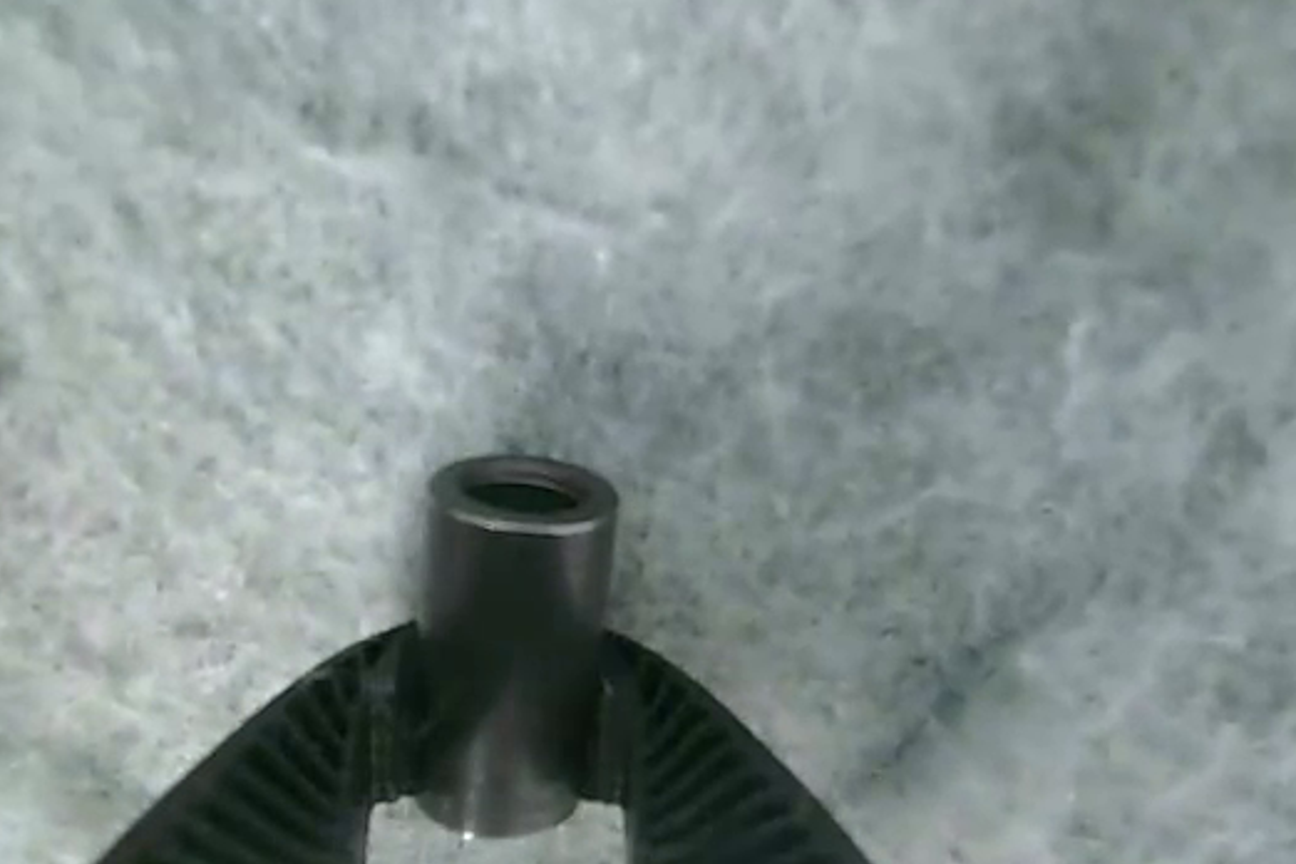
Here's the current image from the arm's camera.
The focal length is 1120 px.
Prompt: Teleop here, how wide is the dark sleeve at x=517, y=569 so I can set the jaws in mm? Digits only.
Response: 17

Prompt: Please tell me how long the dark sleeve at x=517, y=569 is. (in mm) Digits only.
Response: 37

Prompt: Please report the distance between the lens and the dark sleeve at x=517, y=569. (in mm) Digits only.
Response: 101

